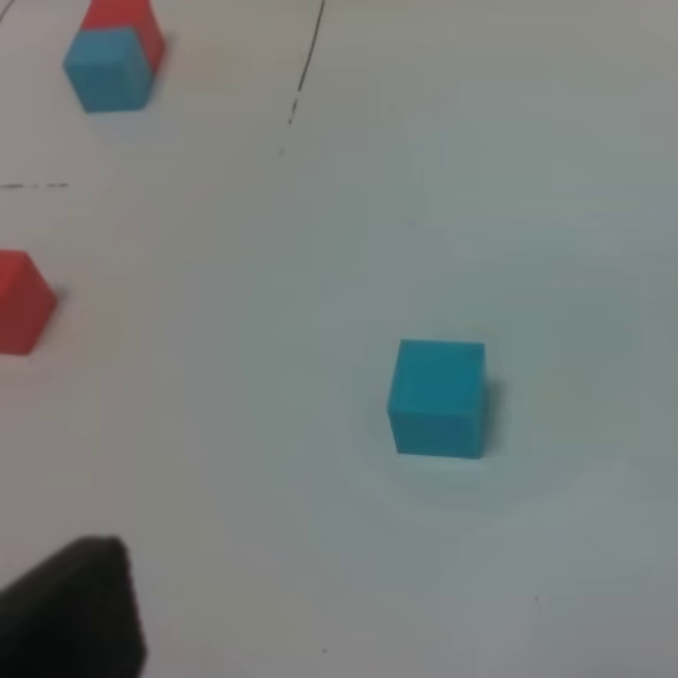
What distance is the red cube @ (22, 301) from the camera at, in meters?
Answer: I'd say 0.450 m.
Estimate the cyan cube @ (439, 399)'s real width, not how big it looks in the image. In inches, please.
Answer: About 1.7 in, judging by the image.
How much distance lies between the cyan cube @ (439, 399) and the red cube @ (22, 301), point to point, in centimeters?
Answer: 23.0 cm
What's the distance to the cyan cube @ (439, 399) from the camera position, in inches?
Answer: Its depth is about 15.1 in.
